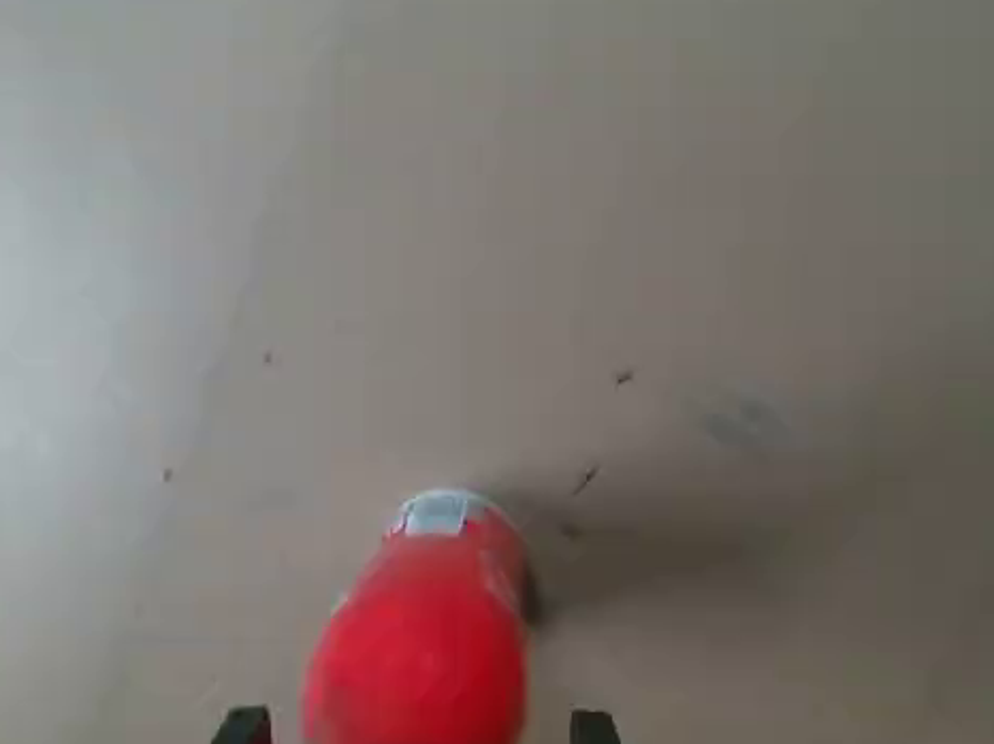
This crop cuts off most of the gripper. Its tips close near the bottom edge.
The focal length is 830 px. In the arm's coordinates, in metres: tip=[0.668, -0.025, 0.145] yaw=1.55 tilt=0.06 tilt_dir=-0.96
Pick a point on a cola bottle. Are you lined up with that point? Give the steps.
Cola bottle: pixel (419, 664)
Where the gripper would land: (425, 740)
Error right in the picture ≈ -0.002 m
Error up in the picture ≈ 0.011 m
Picture right, in the arm's axes = (cos(yaw), sin(yaw)) = (cos(1.55), sin(1.55)) = (0.021, 1.000)
Picture up, in the arm's axes = (-sin(yaw), cos(yaw)) = (-1.000, 0.021)
Move = error right * picture right + error up * picture up = -0.002 * (0.021, 1.000) + 0.011 * (-1.000, 0.021) = (-0.011, -0.002) m
New position = tip + move = (0.668, -0.025) + (-0.011, -0.002) = (0.657, -0.027) m
Length of the move = sqrt((-0.011)^2 + (-0.002)^2) = 0.011 m
Lined up (within 0.02 m)? 0.011 < 0.02, so yes
